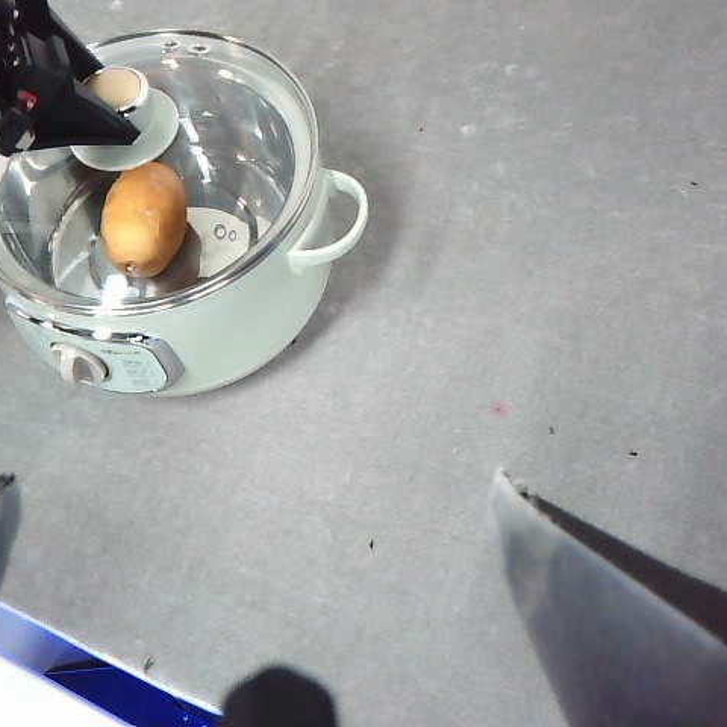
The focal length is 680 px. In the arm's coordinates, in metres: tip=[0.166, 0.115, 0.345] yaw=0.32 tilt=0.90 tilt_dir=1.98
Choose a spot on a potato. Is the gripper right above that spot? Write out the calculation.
Potato: at (144, 220)
Going straight down, the gripper lands at: (322, 675)
Error right in the image ≈ -0.108 m
Error up in the image ≈ 0.271 m
Image right, in the arm's axes = (cos(yaw), sin(yaw)) = (cos(0.32), sin(0.32)) = (0.949, 0.315)
Image up, in the arm's axes = (-sin(yaw), cos(yaw)) = (-0.315, 0.949)
Move = error right * image right + error up * image up = -0.108 * (0.949, 0.315) + 0.271 * (-0.315, 0.949) = (-0.188, 0.223) m
New position = tip + move = (0.166, 0.115) + (-0.188, 0.223) = (-0.022, 0.338) m
Distance to move = sqrt((-0.188)^2 + 0.223^2) = 0.292 m
Lined up (within 0.02 m)? 0.292 >= 0.02, so no
